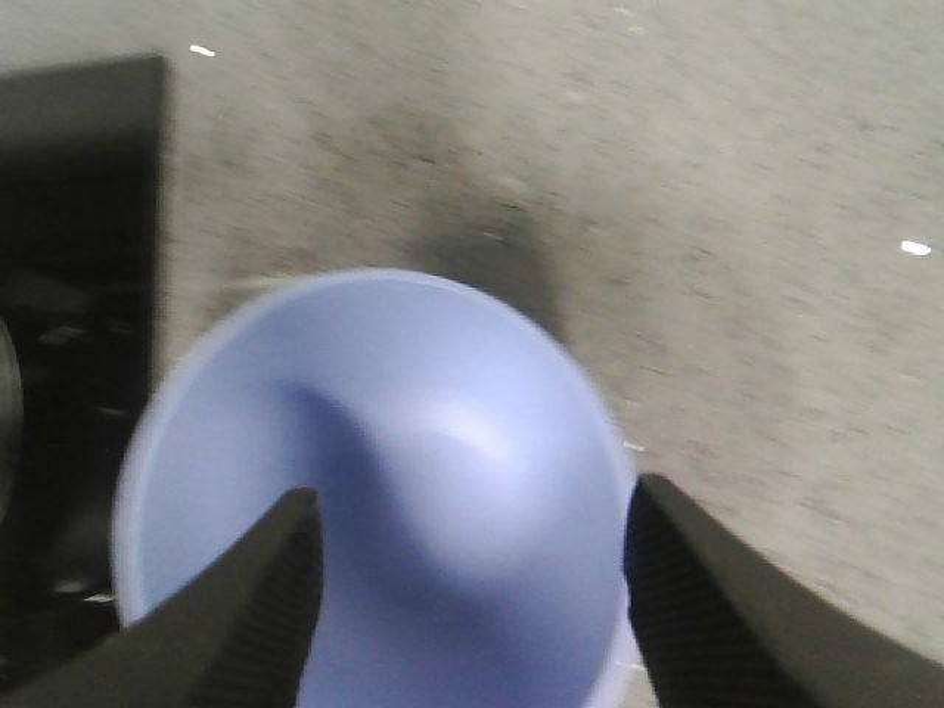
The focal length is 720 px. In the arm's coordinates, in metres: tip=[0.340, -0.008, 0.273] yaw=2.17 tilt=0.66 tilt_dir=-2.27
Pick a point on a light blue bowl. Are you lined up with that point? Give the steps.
Light blue bowl: at (457, 446)
Spot straight below the gripper: (557, 535)
Gap right in the picture ≈ -0.036 m
Gap up in the picture ≈ 0.032 m
Picture right, in the arm's axes = (cos(yaw), sin(yaw)) = (cos(2.17), sin(2.17)) = (-0.564, 0.826)
Picture up, in the arm's axes = (-sin(yaw), cos(yaw)) = (-0.826, -0.564)
Move = gap right × picture right + gap up × picture up = -0.036 × (-0.564, 0.826) + 0.032 × (-0.826, -0.564) = (-0.006, -0.048) m
Target = tip + move = (0.340, -0.008) + (-0.006, -0.048) = (0.334, -0.056) m
Distance to move = √((-0.006)² + (-0.048)²) = 0.048 m
Lined up (within 0.02 m)? 0.048 ≥ 0.02, so no
